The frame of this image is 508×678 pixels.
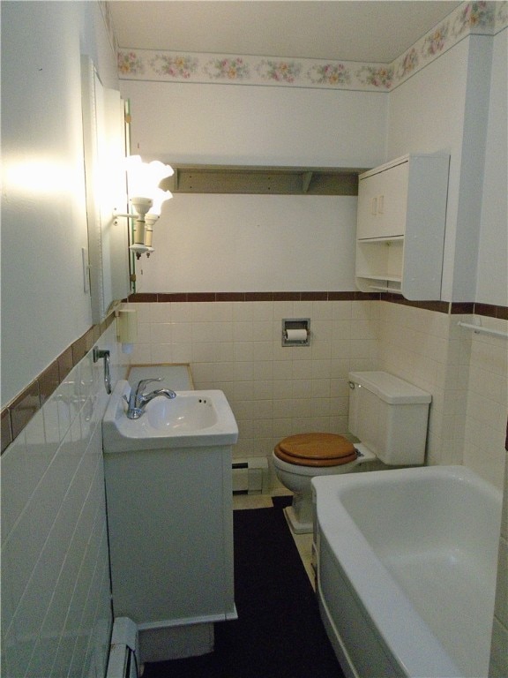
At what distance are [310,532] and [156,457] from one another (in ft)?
3.97

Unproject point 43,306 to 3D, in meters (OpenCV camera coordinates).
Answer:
(-0.38, -0.06, 0.82)

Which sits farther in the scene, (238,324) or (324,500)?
(238,324)

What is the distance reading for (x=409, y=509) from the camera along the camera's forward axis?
6.63 feet

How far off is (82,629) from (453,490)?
159 centimetres

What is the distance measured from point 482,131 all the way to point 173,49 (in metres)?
1.59

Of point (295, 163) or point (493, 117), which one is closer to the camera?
point (493, 117)

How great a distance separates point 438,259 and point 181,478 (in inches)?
59.3

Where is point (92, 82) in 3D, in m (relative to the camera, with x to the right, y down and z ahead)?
(-0.45, -0.72, 1.27)

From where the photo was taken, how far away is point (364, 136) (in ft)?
8.64

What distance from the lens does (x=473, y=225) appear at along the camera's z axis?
2031 millimetres

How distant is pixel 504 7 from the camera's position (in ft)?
5.96

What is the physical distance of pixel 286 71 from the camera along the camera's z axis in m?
2.50

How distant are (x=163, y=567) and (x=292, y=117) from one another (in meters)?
2.33

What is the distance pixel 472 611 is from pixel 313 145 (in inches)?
92.7

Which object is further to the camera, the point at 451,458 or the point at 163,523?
the point at 451,458

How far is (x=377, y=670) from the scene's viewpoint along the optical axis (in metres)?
1.26

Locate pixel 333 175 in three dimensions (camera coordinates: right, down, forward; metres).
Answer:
(0.47, -0.96, 2.67)

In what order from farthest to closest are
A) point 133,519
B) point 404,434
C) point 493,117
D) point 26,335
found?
point 404,434, point 493,117, point 133,519, point 26,335

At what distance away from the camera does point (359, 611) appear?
53.3 inches

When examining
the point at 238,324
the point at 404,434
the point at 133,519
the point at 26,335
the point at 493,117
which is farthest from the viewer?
the point at 238,324

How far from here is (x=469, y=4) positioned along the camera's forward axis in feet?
6.14

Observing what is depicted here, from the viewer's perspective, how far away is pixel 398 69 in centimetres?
248
